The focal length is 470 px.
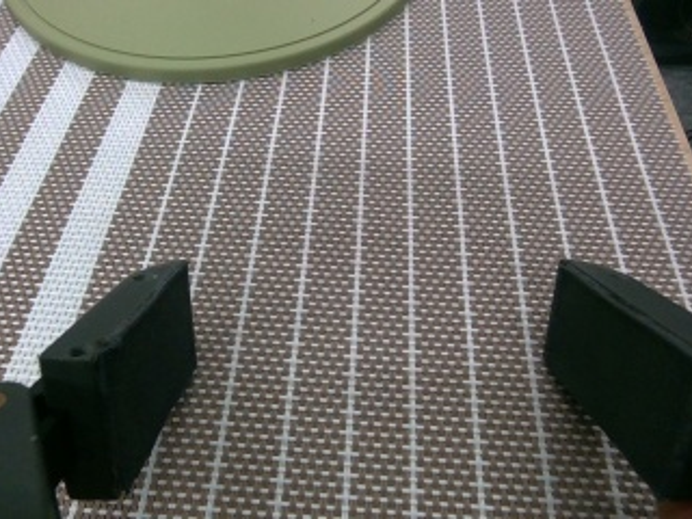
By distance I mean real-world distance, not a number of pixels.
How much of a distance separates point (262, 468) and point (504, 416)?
0.165 feet

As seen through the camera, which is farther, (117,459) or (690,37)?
(690,37)

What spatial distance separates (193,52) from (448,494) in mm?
140

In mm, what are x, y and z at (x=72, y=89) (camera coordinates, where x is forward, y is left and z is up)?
(142, 85, 53)

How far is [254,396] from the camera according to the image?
98 mm

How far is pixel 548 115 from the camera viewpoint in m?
0.141

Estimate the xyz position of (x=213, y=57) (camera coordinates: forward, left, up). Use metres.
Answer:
(0.145, 0.042, 0.063)

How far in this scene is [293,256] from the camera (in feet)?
0.377

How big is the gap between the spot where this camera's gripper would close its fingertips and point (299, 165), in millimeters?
41

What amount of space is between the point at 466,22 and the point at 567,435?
0.135m

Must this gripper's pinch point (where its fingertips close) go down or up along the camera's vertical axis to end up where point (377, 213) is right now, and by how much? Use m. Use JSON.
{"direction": "up", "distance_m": 0.018}

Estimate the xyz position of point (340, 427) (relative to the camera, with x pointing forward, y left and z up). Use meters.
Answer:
(0.096, 0.001, -0.034)

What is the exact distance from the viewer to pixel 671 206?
0.125 metres

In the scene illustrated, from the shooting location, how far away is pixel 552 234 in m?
0.120

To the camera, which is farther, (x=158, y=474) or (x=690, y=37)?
(x=690, y=37)

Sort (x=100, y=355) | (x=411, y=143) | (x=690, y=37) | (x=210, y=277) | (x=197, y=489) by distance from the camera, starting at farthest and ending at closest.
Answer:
(x=690, y=37) > (x=411, y=143) > (x=210, y=277) > (x=197, y=489) > (x=100, y=355)

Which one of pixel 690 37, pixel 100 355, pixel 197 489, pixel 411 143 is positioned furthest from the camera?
pixel 690 37

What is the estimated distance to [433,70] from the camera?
150 mm

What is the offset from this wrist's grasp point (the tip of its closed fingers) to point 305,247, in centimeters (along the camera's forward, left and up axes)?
(0.4, 1.5, 0.9)

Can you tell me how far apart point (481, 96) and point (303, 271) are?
80 millimetres

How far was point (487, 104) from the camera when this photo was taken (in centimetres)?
14.3

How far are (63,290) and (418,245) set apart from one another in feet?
0.282

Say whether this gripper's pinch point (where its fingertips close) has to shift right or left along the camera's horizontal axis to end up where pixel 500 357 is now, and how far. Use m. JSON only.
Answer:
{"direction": "right", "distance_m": 0.028}

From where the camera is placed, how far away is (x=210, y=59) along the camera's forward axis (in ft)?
0.473

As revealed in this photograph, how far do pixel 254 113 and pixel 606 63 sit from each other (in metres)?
0.114

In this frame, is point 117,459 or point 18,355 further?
point 18,355

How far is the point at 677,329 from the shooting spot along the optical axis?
0.212 ft
